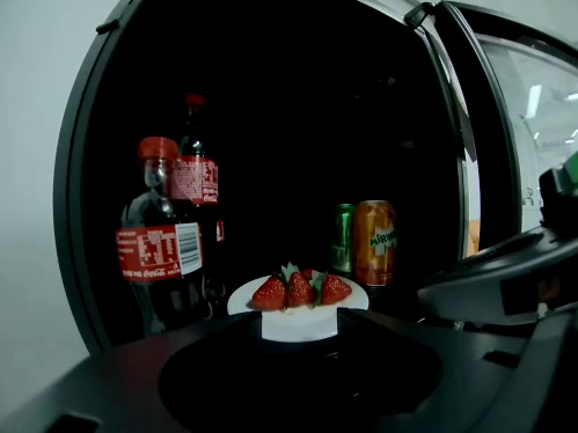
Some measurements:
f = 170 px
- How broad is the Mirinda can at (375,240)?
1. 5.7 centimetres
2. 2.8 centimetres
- 1
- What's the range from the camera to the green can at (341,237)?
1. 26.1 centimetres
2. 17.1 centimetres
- 1
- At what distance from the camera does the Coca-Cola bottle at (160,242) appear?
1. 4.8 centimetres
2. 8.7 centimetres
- 2
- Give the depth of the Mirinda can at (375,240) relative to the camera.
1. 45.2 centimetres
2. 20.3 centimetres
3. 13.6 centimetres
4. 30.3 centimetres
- 2
